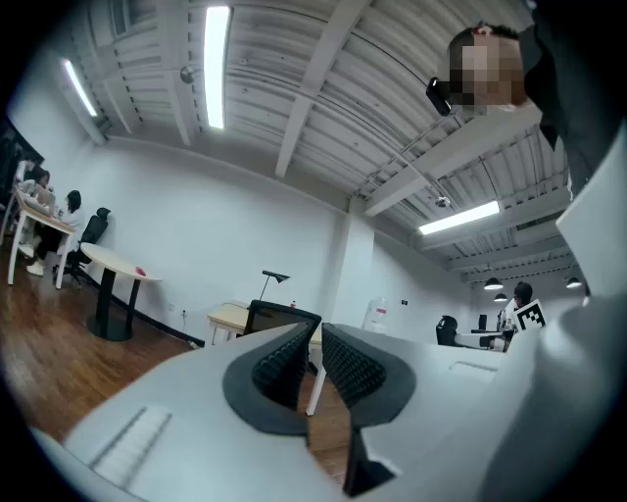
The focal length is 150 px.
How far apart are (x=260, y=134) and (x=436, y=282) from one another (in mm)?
5342

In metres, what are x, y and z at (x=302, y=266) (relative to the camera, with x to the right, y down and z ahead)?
(-0.154, 0.246, 2.205)

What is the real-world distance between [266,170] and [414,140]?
2.166 m

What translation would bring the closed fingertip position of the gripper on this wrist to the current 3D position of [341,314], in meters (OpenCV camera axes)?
(0.414, 0.883, 1.903)

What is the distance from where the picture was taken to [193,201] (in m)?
1.762

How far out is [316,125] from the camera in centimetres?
156.9

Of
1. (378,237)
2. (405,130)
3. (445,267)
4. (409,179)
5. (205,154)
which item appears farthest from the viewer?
(445,267)

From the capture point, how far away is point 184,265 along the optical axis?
63.34 inches

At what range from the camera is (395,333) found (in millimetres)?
2616

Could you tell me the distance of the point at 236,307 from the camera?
138.8cm

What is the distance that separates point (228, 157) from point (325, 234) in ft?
6.827

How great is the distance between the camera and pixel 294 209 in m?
2.314

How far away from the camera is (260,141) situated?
193.5cm

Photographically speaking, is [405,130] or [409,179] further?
[409,179]

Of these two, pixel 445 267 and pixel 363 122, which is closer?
pixel 363 122

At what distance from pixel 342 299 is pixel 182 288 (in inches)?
88.13

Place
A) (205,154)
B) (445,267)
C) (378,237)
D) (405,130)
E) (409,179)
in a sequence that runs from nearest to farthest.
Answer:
(405,130), (409,179), (205,154), (378,237), (445,267)

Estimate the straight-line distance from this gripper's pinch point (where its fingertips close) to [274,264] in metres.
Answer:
2.035

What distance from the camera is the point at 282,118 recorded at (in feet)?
5.018

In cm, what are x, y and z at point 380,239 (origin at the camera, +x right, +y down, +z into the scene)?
(139.4, -21.1, 283.6)

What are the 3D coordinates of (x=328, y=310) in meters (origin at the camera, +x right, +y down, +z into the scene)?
(0.242, 0.897, 2.079)

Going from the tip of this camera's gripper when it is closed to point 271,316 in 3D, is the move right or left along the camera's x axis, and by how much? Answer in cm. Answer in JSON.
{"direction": "left", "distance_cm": 26.9}

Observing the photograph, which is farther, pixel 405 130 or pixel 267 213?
pixel 267 213

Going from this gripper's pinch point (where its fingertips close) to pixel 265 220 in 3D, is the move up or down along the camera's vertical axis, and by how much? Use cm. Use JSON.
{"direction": "up", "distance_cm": 50.2}

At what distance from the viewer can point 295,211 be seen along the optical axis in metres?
2.316

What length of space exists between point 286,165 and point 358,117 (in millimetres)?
1156

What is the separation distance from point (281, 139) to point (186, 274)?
2330 mm
